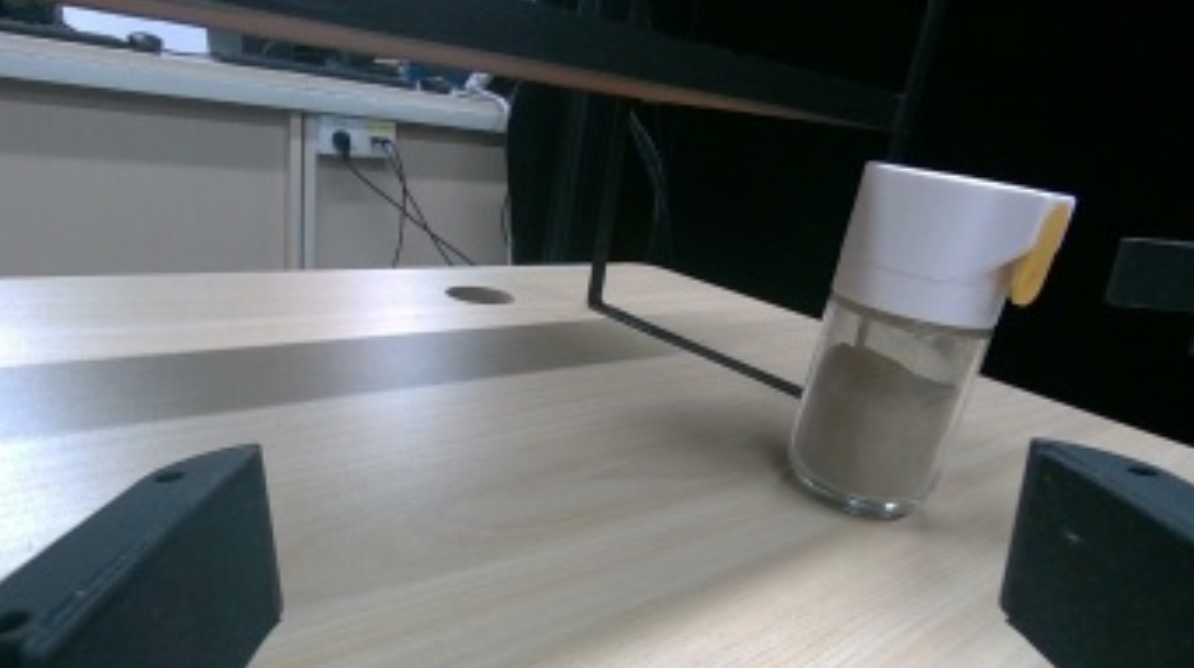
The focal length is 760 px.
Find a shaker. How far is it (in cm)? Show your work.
Pixel: (919, 340)
Edges: (876, 516), (970, 179)
Size in the image = √((970 - 876)² + (516 - 179)²) = 350 px
Physical size ≈ 13.8 cm
Depth = focal length × physical size / size in the image = 760 × 13.8 / 350 = 30.0 cm
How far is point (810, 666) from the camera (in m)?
0.222
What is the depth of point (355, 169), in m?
1.744
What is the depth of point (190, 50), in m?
1.613
